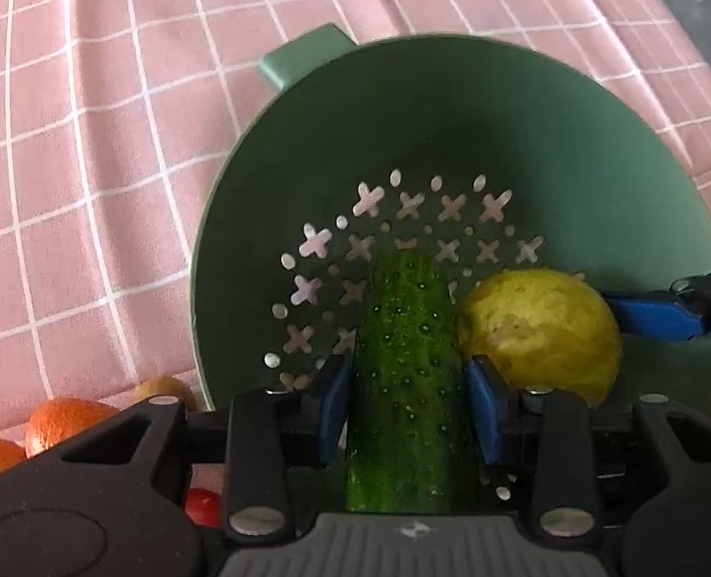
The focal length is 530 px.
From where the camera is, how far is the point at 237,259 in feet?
0.536

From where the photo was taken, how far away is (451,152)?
22.7 centimetres

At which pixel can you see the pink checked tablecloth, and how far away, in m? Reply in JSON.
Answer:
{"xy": [59, 88], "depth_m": 0.223}

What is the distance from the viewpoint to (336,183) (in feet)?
0.703

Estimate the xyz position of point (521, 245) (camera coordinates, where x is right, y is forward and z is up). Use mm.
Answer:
(82, 249, 21)

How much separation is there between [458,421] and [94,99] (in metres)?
0.221

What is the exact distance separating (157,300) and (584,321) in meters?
0.167

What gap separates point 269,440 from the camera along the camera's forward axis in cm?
8.7

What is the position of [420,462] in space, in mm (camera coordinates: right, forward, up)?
(15, 122, -42)

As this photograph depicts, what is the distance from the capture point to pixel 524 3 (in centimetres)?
30.3

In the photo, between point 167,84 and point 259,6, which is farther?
point 259,6

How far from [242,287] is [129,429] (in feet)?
0.276

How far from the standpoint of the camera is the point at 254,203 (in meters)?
0.167

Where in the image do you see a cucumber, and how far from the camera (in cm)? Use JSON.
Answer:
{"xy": [406, 335], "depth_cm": 15.1}

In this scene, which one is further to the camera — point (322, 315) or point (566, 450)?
point (322, 315)

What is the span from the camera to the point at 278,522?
65 millimetres

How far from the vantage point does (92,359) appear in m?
0.196

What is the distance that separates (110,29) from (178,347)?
6.89 inches

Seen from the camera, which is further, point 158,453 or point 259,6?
point 259,6
